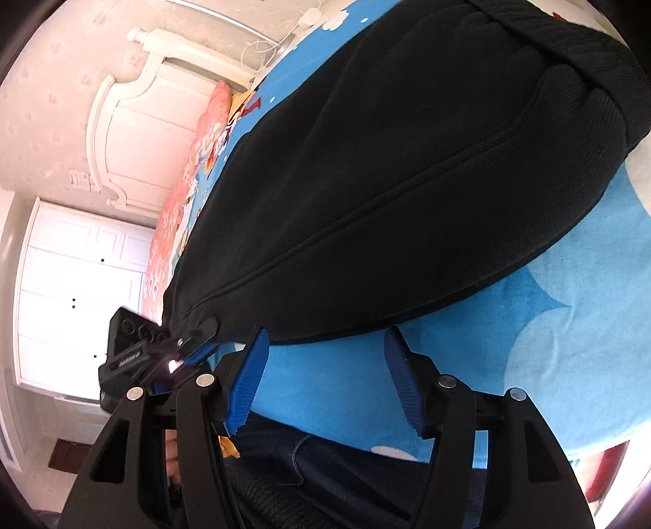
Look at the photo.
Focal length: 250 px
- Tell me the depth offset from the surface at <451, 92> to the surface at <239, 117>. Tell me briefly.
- About 37.1 centimeters further away.
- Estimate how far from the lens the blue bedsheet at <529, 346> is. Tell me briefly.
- Maybe 8.2 centimeters.
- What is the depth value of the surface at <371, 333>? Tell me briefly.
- Roughly 14.6 centimeters from the viewpoint.
